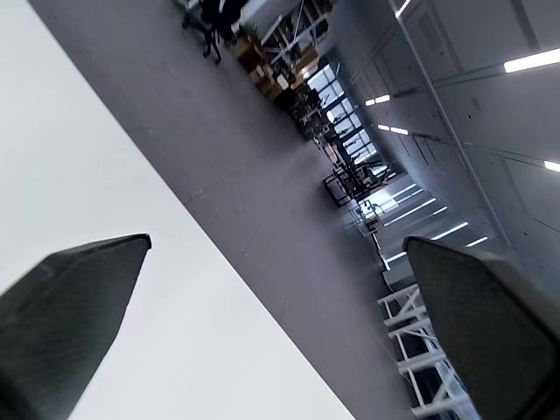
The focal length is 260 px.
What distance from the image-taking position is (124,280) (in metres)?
0.09

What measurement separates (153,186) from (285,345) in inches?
10.70

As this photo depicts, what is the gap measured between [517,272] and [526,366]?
0.067 feet

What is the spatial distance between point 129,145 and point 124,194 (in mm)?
77

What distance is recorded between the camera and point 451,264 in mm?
73

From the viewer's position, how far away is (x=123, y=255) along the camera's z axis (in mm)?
84

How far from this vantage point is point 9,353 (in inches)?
1.73

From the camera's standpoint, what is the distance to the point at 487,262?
6.4 centimetres

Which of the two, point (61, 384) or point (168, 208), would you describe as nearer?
point (61, 384)

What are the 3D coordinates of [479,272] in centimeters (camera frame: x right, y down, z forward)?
(4.8, 1.1, 6.3)

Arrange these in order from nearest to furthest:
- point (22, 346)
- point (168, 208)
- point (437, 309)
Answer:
point (22, 346), point (437, 309), point (168, 208)

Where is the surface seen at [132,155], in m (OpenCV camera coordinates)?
(-0.174, -0.082, 0.315)

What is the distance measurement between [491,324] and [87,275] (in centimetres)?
9.5

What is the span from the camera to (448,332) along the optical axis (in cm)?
7.6

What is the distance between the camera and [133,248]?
0.09m

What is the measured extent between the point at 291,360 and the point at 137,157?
33.0 centimetres

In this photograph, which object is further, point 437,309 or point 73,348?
point 437,309

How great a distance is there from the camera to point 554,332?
46 millimetres

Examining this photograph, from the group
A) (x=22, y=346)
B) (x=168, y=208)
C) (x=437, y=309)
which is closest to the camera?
(x=22, y=346)

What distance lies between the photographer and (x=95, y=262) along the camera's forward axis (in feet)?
0.23

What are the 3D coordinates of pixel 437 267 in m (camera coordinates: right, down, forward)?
(0.048, 0.013, 0.080)

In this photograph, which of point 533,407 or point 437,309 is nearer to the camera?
point 533,407
